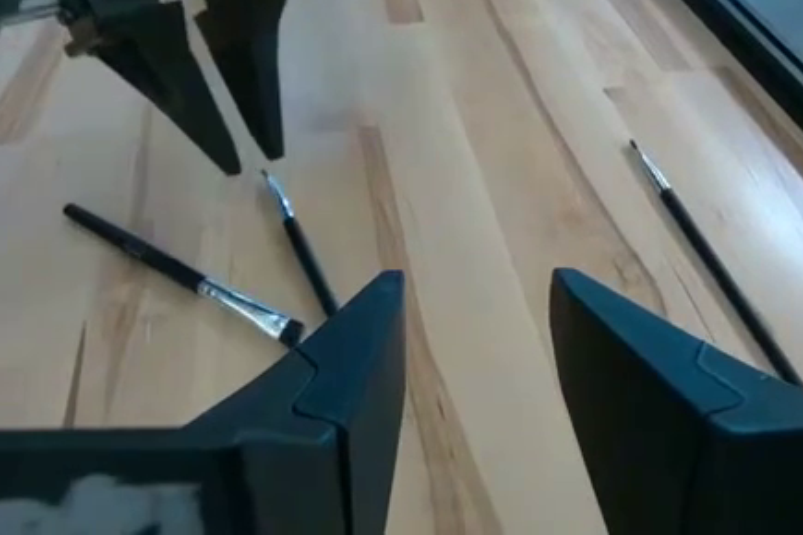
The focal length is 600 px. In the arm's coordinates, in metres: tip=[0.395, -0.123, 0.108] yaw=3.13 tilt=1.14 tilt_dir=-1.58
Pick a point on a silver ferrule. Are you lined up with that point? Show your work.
Silver ferrule: pixel (244, 305)
Going straight down, the gripper lands at: (463, 512)
Gap right in the image ≈ -0.086 m
Gap up in the image ≈ 0.075 m
Image right, in the arm's axes = (cos(yaw), sin(yaw)) = (cos(3.13), sin(3.13)) = (-1.000, 0.012)
Image up, in the arm's axes = (-sin(yaw), cos(yaw)) = (-0.012, -1.000)
Move = gap right * image right + gap up * image up = -0.086 * (-1.000, 0.012) + 0.075 * (-0.012, -1.000) = (0.085, -0.076) m
Goal = tip + move = (0.395, -0.123) + (0.085, -0.076) = (0.480, -0.199) m
Distance to move = sqrt(0.085^2 + (-0.076)^2) = 0.114 m
Lined up (within 0.02 m)? 0.114 >= 0.02, so no
